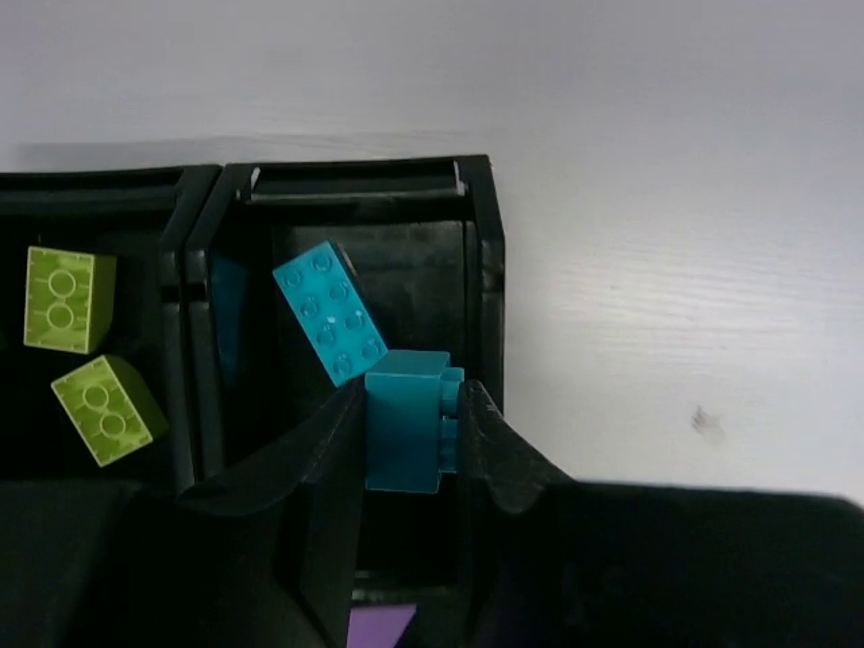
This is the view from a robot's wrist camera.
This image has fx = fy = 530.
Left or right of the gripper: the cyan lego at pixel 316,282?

Hmm, left.

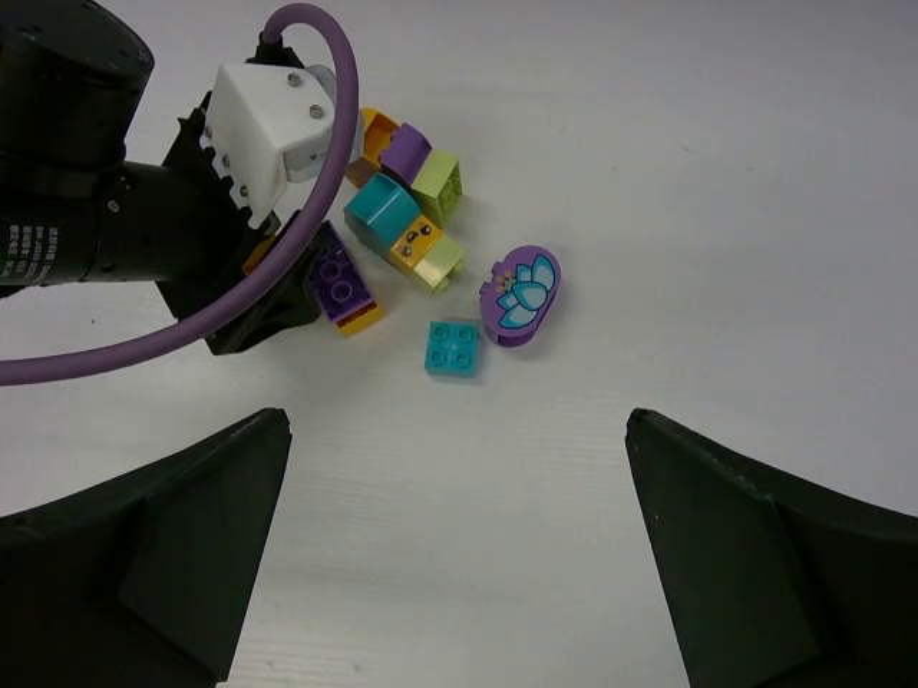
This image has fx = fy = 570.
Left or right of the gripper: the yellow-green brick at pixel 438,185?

Hmm, left.

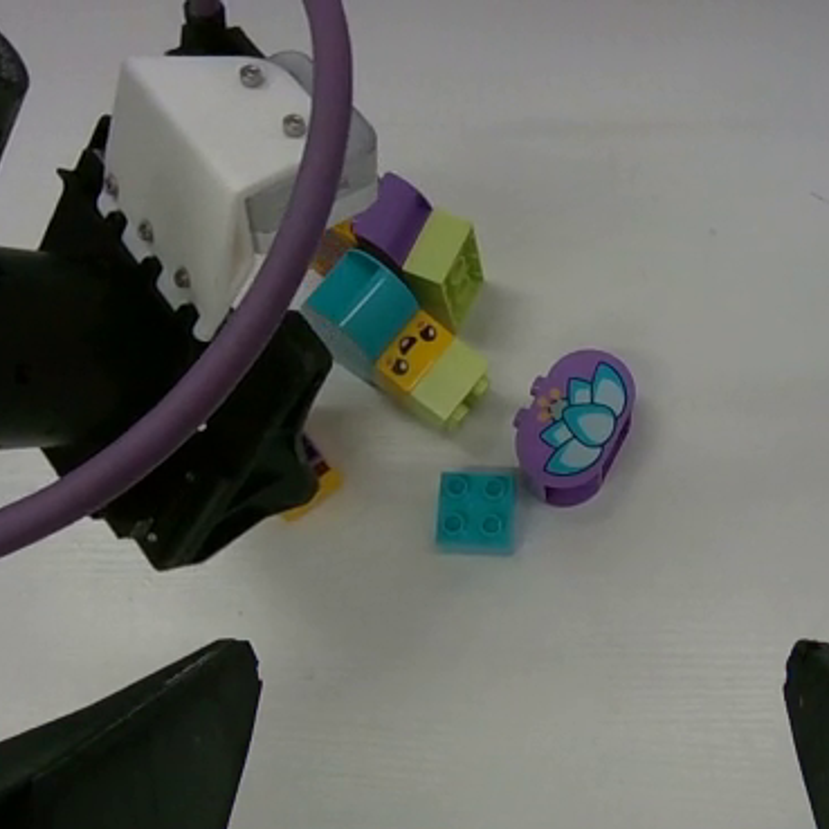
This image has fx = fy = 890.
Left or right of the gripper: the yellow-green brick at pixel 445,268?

Hmm, left.

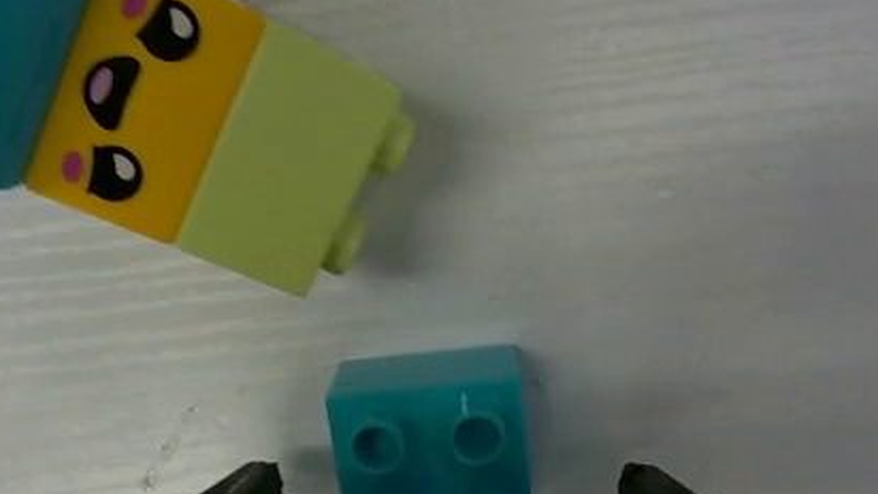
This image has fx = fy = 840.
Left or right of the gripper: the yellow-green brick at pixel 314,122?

Hmm, left.

